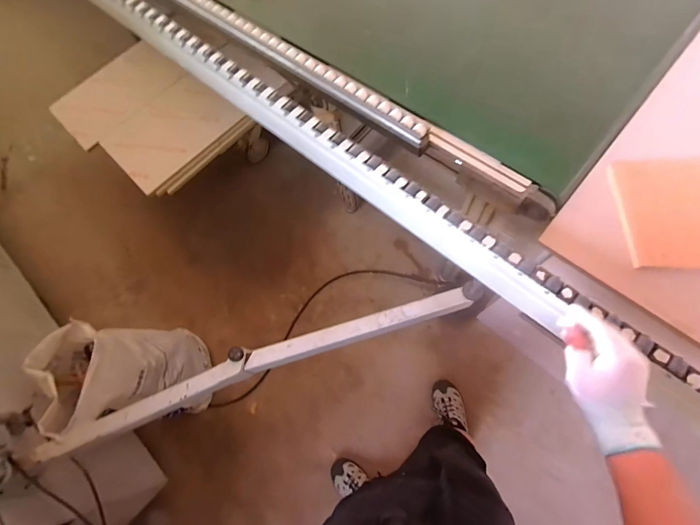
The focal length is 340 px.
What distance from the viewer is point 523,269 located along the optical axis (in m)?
0.59

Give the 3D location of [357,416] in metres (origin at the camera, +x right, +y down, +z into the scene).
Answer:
(0.032, 0.627, 1.390)

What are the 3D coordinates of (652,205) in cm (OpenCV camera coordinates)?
(65.8, -12.5, 74.4)

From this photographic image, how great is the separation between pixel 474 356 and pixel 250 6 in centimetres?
156.8

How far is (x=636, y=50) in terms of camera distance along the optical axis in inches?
36.06

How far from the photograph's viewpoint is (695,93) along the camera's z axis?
849mm

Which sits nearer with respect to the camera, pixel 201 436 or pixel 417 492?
pixel 417 492

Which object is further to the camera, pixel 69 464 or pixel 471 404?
pixel 471 404

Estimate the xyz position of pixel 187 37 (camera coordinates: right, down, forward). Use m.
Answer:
(-0.435, -0.600, 0.915)

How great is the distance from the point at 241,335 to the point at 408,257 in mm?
822

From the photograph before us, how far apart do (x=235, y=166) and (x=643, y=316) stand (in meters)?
1.73

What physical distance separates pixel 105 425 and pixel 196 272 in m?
0.91

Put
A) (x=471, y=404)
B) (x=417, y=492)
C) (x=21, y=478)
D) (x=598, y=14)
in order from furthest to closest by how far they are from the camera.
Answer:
1. (x=471, y=404)
2. (x=598, y=14)
3. (x=21, y=478)
4. (x=417, y=492)

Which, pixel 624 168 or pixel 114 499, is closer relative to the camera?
pixel 624 168

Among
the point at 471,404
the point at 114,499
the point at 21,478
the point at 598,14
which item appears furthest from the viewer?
the point at 471,404

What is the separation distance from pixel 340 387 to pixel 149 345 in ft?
2.38

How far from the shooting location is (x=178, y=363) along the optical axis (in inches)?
47.31

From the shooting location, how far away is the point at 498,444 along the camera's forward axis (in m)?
1.28

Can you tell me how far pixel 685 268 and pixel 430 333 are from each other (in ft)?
2.77

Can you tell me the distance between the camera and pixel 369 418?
139.0cm

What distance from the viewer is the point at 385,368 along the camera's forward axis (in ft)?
4.70

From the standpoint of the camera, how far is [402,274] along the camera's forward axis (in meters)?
1.60

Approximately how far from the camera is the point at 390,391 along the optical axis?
55.77 inches
